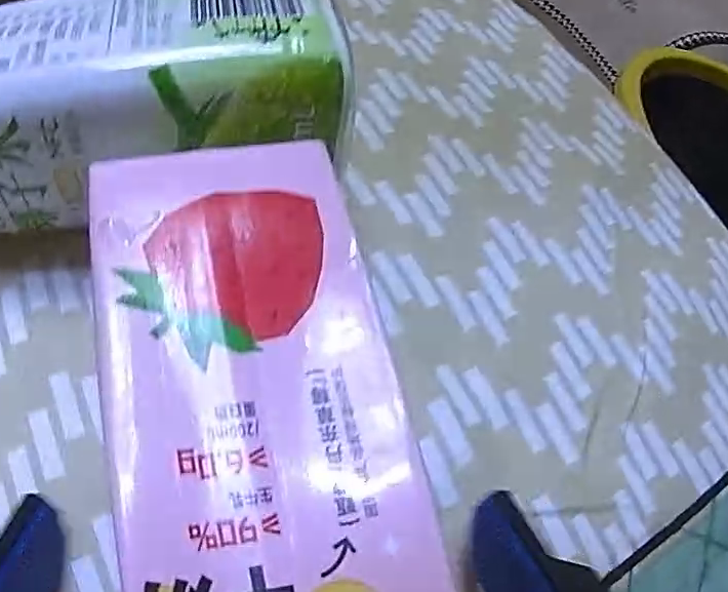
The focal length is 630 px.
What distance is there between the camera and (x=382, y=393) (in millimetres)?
101

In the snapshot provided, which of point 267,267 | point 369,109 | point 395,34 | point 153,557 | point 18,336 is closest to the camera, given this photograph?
point 153,557

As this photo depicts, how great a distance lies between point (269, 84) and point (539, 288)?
0.310 feet

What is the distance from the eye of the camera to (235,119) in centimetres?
12.1

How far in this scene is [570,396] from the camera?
155mm

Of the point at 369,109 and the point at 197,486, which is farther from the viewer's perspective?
the point at 369,109

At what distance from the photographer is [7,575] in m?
0.078

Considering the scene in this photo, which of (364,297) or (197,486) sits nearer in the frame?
(197,486)

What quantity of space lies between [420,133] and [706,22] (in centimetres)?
102.8

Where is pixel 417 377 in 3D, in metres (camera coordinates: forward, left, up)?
(0.148, -0.013, -0.019)

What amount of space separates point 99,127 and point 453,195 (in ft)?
0.346

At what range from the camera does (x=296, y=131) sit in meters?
0.125

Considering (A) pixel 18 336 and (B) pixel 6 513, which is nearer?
(B) pixel 6 513

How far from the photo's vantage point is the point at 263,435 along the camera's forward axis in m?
0.093

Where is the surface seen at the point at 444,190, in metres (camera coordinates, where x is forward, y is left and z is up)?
(0.185, -0.024, 0.031)

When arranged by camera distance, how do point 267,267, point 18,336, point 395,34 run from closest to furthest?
point 267,267, point 18,336, point 395,34

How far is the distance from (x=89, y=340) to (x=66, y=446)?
27mm

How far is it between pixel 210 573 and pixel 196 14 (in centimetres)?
11.0

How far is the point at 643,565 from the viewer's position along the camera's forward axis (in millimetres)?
134

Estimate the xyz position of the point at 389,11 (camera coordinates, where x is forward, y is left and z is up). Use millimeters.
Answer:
(237, -13, 114)

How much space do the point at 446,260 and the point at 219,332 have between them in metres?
0.085

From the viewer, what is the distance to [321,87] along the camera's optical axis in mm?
122

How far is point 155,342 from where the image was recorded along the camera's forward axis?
3.80 inches
